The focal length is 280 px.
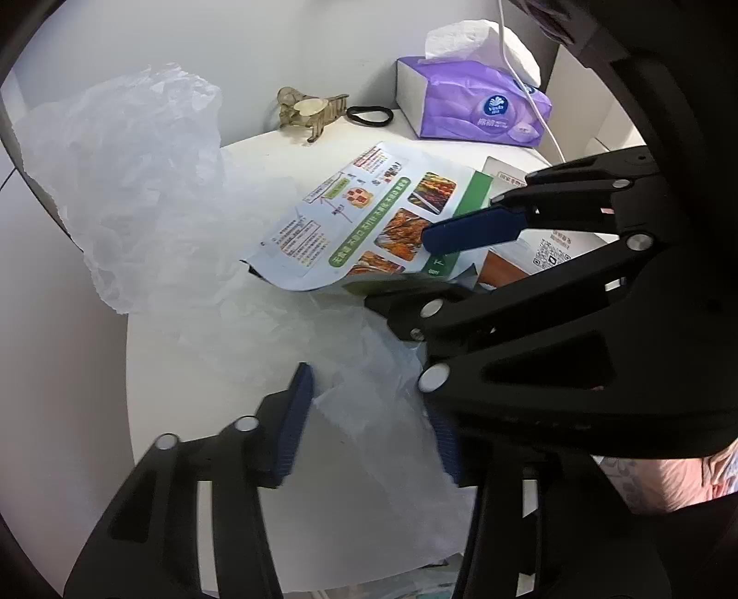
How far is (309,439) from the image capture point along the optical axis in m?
0.113

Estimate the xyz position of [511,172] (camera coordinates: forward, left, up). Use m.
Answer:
(0.187, -0.118, 0.103)

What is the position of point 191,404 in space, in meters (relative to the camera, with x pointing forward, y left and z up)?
(0.113, 0.082, -0.049)

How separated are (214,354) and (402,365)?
0.094 meters

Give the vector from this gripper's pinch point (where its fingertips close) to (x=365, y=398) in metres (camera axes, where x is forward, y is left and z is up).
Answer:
(-0.008, -0.001, -0.008)

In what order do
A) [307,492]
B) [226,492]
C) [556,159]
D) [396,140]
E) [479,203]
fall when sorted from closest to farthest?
[226,492] → [307,492] → [479,203] → [396,140] → [556,159]

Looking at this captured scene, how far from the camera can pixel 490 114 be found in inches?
7.68

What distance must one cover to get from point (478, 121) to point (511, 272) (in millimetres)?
153

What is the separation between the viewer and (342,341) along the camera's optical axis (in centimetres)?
13.7

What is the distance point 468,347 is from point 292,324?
9.2 centimetres

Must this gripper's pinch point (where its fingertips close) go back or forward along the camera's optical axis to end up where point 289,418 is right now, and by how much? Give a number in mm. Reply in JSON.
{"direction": "back", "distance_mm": 51}

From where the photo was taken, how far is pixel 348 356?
133 millimetres

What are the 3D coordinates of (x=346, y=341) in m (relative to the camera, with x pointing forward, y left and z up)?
(0.137, 0.008, -0.019)

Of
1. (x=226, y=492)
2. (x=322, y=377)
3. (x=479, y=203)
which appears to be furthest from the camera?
(x=479, y=203)

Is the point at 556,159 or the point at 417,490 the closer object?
the point at 417,490

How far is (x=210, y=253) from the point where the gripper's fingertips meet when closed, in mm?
119

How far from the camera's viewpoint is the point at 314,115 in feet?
0.670

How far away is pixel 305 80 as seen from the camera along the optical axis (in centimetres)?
20.6

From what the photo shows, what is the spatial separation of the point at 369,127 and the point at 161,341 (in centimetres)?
24.2

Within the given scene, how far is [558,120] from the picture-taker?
10.38 inches

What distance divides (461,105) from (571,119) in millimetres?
213

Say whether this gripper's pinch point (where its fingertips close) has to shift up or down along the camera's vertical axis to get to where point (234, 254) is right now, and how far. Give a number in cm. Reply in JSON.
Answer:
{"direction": "up", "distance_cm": 6.4}

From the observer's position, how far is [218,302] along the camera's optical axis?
0.478 ft

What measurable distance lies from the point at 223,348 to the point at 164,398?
43 mm

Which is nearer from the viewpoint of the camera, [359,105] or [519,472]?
[519,472]

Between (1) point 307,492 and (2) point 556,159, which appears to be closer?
(1) point 307,492

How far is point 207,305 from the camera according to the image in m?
0.144
